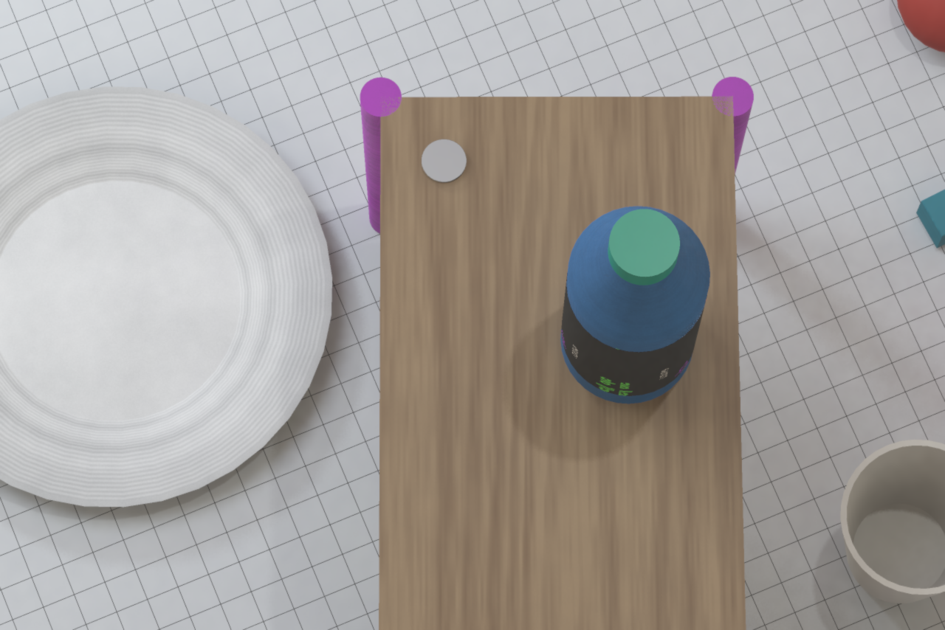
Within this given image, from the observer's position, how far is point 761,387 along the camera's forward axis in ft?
6.087

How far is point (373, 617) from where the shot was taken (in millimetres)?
1822

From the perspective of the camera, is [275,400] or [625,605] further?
[275,400]

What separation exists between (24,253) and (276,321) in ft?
0.454

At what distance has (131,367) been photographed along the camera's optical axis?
1852 millimetres

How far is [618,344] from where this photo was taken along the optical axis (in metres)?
1.555

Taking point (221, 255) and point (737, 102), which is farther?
point (221, 255)

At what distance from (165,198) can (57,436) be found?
140 mm

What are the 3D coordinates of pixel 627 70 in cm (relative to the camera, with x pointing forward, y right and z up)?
(190.2, 8.2, 13.0)

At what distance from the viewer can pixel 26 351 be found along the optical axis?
185.4 cm

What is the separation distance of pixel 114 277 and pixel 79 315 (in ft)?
0.089

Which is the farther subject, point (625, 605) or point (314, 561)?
point (314, 561)

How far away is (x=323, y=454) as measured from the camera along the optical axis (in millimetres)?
1845

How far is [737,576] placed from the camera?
1.631 m

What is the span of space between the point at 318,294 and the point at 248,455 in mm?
93

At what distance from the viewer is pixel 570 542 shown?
1635 millimetres

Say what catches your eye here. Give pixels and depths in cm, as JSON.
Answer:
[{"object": "coin", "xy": [444, 161], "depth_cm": 168.1}, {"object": "plate", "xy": [148, 296], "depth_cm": 186.3}]

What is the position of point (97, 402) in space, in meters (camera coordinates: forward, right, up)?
(1.847, -0.194, -0.045)
